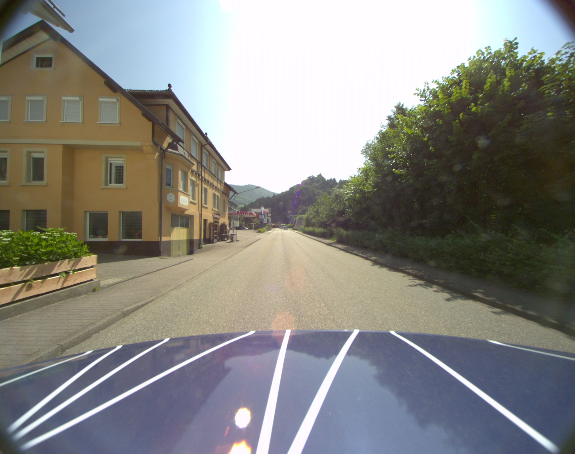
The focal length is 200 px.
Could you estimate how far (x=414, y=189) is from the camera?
9.61 metres

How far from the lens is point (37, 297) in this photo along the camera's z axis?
3623mm

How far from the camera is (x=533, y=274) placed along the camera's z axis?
464 centimetres

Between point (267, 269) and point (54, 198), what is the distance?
1111cm

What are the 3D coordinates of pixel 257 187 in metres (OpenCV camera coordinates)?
(-4.53, -6.00, 29.30)

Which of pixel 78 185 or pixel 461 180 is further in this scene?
pixel 78 185

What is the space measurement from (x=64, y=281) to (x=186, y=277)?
9.51 ft

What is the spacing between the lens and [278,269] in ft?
26.6

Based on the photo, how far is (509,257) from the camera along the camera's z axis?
5.13 metres

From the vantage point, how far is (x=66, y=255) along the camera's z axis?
13.5ft

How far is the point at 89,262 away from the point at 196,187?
39.5ft

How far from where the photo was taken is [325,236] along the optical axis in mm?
28845

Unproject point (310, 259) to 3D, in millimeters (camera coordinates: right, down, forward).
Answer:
(1093, 1562, 10282)

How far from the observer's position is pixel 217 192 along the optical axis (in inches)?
827

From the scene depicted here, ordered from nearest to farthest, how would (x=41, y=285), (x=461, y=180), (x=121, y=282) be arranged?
(x=41, y=285) < (x=121, y=282) < (x=461, y=180)

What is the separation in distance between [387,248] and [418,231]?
300 centimetres

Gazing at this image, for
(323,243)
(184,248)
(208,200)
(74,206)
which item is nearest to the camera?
(74,206)

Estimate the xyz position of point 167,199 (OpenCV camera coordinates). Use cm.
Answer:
(-683, -166, 1135)

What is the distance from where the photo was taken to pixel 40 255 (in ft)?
12.3

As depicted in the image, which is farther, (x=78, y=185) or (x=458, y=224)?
(x=78, y=185)

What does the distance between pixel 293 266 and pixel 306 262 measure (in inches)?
47.8

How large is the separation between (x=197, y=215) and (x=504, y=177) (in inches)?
659

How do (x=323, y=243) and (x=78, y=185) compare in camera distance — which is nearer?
(x=78, y=185)
